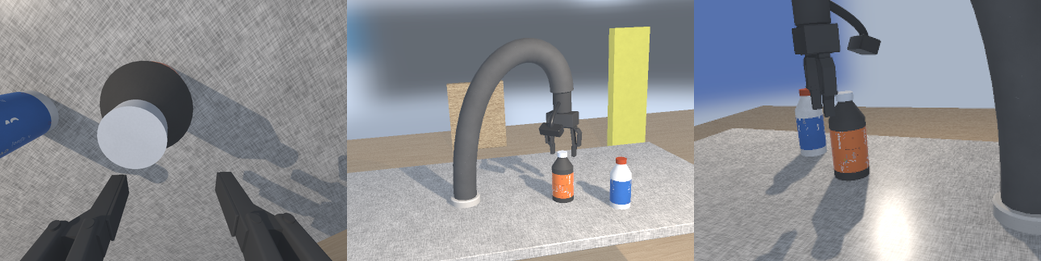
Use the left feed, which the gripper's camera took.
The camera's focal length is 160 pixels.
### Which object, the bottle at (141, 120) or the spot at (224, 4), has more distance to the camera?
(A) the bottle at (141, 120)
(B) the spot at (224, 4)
B

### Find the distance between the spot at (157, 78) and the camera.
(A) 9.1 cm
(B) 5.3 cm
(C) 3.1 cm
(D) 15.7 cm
A

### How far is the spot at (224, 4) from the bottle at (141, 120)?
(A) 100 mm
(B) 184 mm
B

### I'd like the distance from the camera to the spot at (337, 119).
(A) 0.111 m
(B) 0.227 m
B

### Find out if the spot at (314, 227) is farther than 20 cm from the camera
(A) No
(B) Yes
B

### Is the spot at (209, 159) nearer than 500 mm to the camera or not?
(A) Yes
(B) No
A

